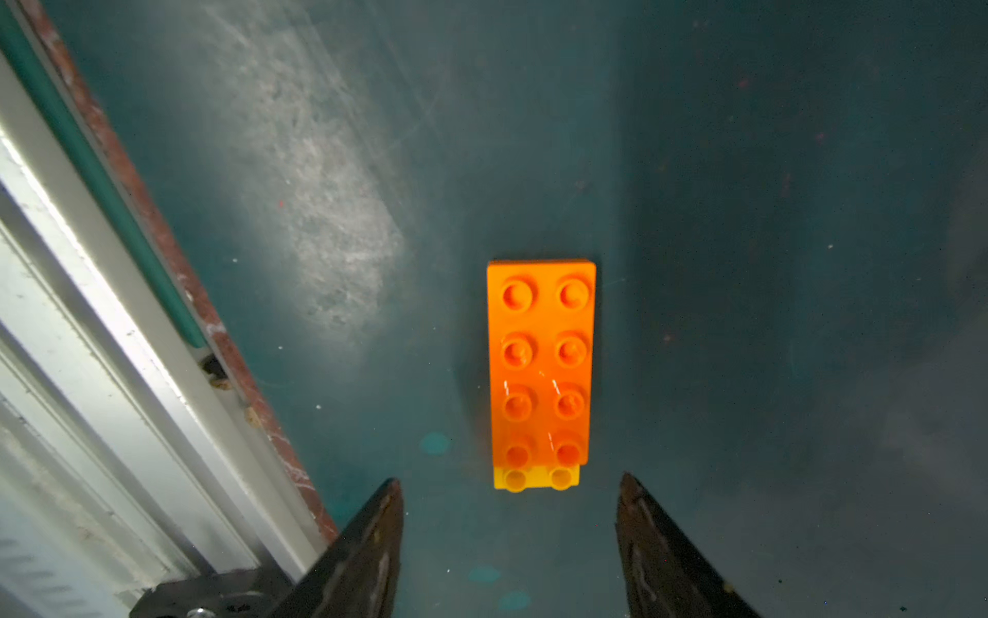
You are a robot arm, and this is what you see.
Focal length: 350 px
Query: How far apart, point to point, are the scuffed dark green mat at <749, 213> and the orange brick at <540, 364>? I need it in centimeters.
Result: Approximately 7.9 cm.
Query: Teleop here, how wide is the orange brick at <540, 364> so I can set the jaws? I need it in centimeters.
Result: Approximately 3.2 cm.
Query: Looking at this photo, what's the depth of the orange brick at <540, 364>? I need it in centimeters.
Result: Approximately 11.0 cm.
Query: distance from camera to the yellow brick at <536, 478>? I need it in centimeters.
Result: Approximately 12.0 cm.
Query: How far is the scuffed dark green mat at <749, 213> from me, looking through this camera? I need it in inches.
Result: Approximately 4.3 in.
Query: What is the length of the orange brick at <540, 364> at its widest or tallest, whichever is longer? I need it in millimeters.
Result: Approximately 73 mm.
